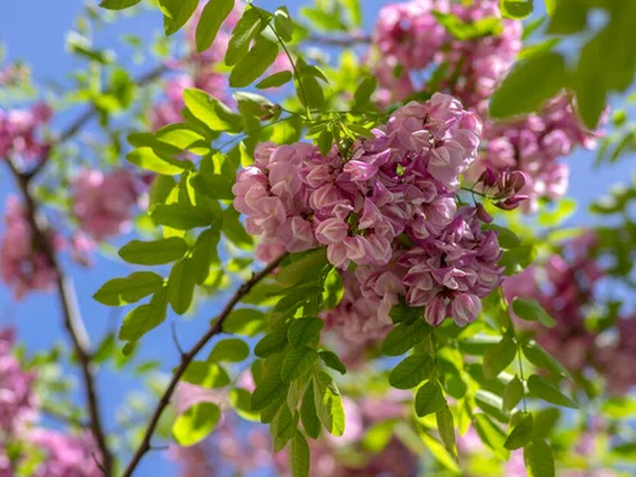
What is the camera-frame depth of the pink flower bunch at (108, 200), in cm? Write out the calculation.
Opposite edges: (99, 170), (99, 241)
Actual size across the line of sight ≈ 28.4 cm
Apparent size = 241 - 170 = 71 px
Focal length ≈ 750 px
Distance = focal length * actual size / apparent size = 750 * 28.4 / 71 = 300.0 cm
